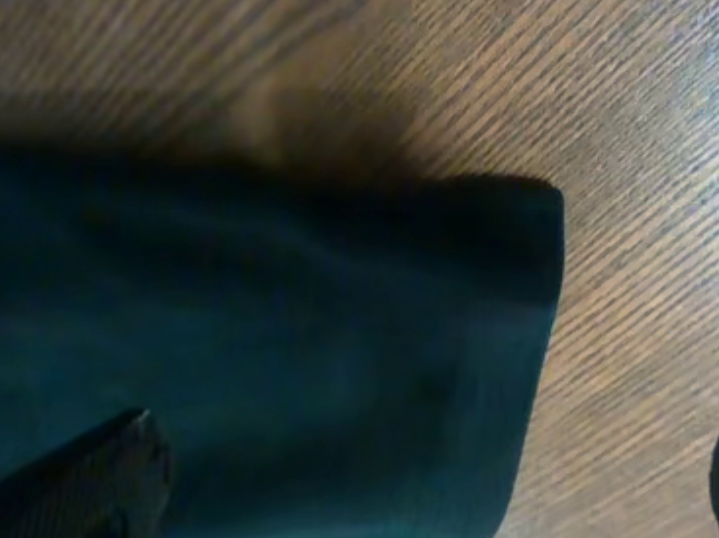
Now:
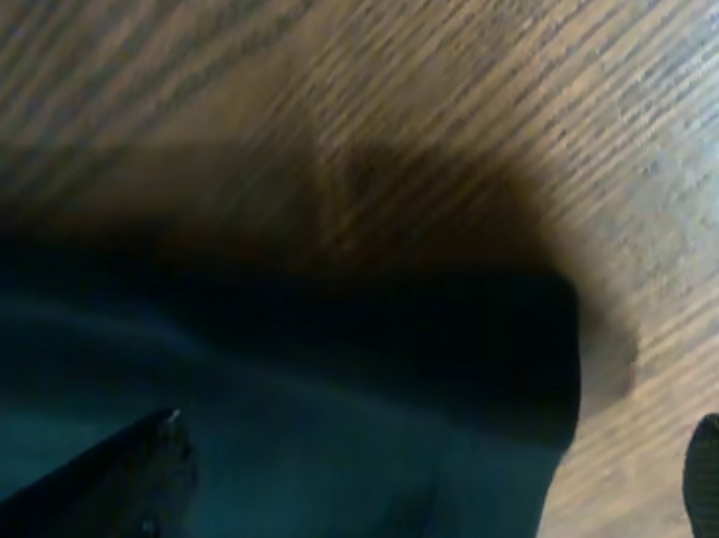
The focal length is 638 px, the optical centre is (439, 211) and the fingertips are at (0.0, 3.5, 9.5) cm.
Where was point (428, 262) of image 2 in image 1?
[456, 176]
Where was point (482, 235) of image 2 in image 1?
[495, 154]
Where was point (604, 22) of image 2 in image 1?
[580, 0]
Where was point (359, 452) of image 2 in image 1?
[399, 334]
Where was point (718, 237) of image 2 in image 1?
[664, 156]
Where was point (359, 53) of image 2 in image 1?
[410, 23]
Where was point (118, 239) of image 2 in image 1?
[226, 163]
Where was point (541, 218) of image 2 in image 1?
[538, 142]
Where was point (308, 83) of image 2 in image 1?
[373, 44]
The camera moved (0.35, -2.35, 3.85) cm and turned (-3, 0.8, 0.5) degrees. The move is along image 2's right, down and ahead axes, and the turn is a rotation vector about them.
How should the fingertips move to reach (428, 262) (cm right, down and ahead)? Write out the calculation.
In image 1: (456, 176)
Lens distortion: small
With the camera's turn undone = (456, 176) rotated by (3, -0.8, -0.5) degrees = (447, 142)
Disparity in y = 142 - 262 = -120 px
Pixels from centre = 142 - 211 = -69 px
Depth = (focal length * move down - pixels from centre * move ahead) / disparity = (638 * (-2.35) - (-69) * 3.85) / (-120) = (-1499.3 - (-265.65)) / (-120) = -1233.65 / (-120) = 10.3 cm
Right of the camera = (x - centre x) * depth / focal length = (428 - 439) * 10.3 / 638 = -0.2 cm
Down from the camera = (y - centre y) * depth / focal length = (262 - 211) * 10.3 / 638 = 0.8 cm
From the fingertips = (right, down, depth) - fingertips = (-0.2, 0.8, 10.3) - (0.0, 3.5, 9.5) = (-0.2, -2.7, 0.8) cm
Between the fingers? no
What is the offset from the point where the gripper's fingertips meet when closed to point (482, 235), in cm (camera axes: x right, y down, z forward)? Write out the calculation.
In image 1: (495, 154)
Lens distortion: small
With the camera's turn undone = (495, 154) rotated by (3, -0.8, -0.5) degrees = (486, 120)
Disparity in y = 120 - 235 = -115 px
Pixels from centre = 120 - 211 = -91 px
Depth = (focal length * move down - pixels from centre * move ahead) / disparity = (638 * (-2.35) - (-91) * 3.85) / (-115) = (-1499.3 - (-350.35)) / (-115) = -1148.95 / (-115) = 10.0 cm
Right of the camera = (x - centre x) * depth / focal length = (482 - 439) * 10.0 / 638 = 0.7 cm
Down from the camera = (y - centre y) * depth / focal length = (235 - 211) * 10.0 / 638 = 0.4 cm
From the fingertips = (right, down, depth) - fingertips = (0.7, 0.4, 10.0) - (0.0, 3.5, 9.5) = (0.7, -3.1, 0.5) cm
Between the fingers? no
